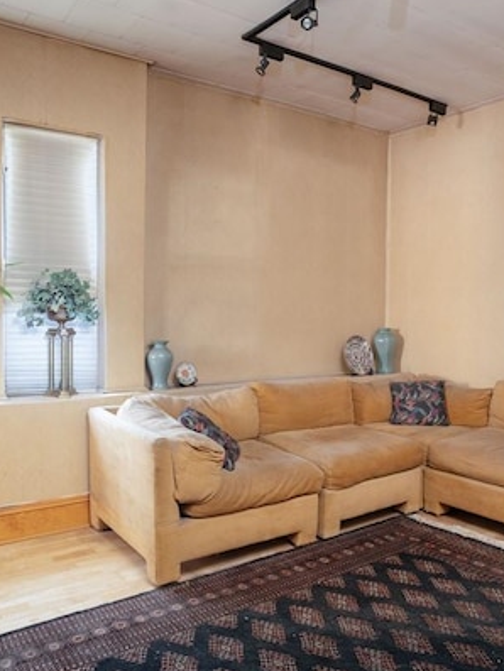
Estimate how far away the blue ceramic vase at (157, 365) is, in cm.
407.0
